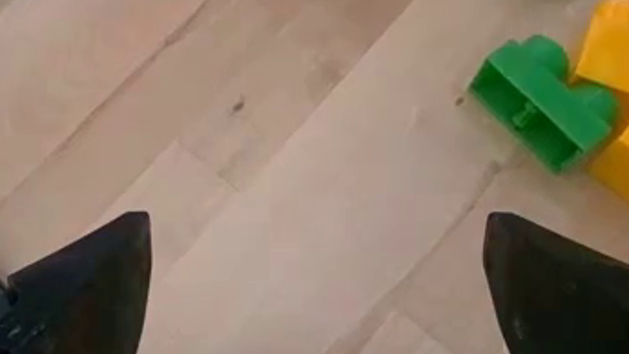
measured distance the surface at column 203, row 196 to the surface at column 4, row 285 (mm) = 110
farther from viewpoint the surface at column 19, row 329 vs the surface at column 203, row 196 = surface at column 203, row 196
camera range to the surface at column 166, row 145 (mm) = 311
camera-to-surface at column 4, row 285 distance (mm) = 283
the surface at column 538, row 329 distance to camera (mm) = 93
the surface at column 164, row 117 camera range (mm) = 315
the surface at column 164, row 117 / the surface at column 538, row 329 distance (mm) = 257
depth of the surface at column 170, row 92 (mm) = 320
